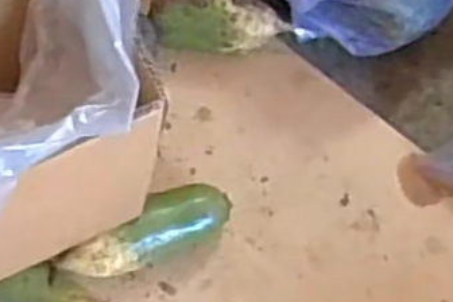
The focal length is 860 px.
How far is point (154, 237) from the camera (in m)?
0.742
